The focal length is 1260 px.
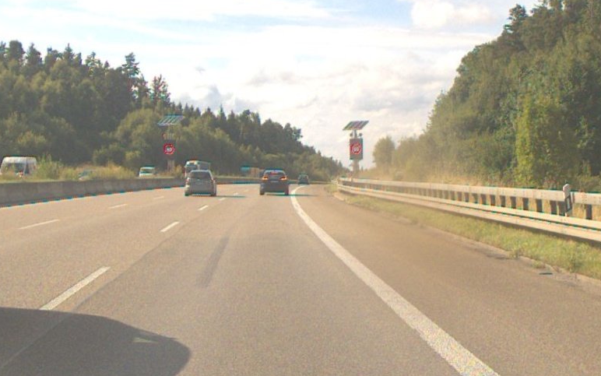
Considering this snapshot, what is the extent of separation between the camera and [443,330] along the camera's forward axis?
1243 centimetres

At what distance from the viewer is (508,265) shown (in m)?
21.2

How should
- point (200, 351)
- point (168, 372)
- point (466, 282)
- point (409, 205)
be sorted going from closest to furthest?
point (168, 372)
point (200, 351)
point (466, 282)
point (409, 205)

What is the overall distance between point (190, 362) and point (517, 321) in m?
4.51

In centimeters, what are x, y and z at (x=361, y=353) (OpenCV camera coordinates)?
(52, 133, 1070)

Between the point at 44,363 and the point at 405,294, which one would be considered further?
the point at 405,294

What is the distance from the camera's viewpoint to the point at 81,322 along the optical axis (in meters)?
12.6

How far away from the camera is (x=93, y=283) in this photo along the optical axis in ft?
55.3

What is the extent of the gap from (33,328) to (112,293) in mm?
3676

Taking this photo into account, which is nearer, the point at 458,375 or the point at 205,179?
the point at 458,375

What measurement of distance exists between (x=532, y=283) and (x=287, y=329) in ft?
21.2

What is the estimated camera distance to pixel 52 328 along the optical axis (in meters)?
12.1

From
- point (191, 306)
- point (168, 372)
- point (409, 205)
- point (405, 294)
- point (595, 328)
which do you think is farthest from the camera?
point (409, 205)

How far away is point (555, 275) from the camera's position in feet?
65.2

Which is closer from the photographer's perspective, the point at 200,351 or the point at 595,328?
the point at 200,351

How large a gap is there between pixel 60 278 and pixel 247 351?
24.9 feet

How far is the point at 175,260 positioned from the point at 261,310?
7694mm

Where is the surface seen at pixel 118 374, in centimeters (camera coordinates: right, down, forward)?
(-137, 134, 943)

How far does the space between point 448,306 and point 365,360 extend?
4.46 m

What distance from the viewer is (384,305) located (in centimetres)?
1470

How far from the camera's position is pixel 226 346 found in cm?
1109

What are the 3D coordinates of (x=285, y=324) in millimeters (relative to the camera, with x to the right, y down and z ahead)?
(-156, 1311, 12686)

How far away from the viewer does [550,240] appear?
24236mm
